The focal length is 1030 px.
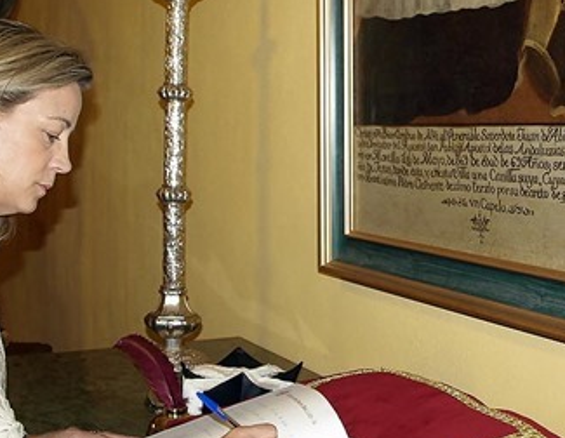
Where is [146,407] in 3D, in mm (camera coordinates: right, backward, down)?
(-214, -1699, 301)

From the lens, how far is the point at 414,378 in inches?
53.4

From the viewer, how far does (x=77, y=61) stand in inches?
54.9

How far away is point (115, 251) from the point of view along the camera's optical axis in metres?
3.19

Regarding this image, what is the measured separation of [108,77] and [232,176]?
103cm

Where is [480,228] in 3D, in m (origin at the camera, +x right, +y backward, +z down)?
(0.27, -1.40, 0.01)

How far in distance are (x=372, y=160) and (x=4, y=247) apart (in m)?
2.87

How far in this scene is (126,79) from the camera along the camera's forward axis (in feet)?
9.95

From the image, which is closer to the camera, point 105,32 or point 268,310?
point 268,310

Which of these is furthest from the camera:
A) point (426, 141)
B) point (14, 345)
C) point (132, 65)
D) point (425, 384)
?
point (14, 345)

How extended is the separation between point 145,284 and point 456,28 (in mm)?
1675

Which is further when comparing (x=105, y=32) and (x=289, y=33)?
(x=105, y=32)

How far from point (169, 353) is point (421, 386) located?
2.00 feet

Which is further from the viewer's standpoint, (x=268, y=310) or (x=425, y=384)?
(x=268, y=310)

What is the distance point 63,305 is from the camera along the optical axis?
3865mm

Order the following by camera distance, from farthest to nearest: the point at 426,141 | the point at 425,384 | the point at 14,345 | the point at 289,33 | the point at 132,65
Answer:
the point at 14,345
the point at 132,65
the point at 289,33
the point at 426,141
the point at 425,384

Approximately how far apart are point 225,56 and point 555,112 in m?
1.22

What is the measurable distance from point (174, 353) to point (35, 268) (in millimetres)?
2634

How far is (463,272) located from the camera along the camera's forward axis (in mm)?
1440

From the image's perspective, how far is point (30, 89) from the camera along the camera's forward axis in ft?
4.40

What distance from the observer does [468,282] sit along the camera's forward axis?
4.69 ft

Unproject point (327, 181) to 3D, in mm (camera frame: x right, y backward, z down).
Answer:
(80, -1811, -66)

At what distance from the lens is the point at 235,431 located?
1.14 m
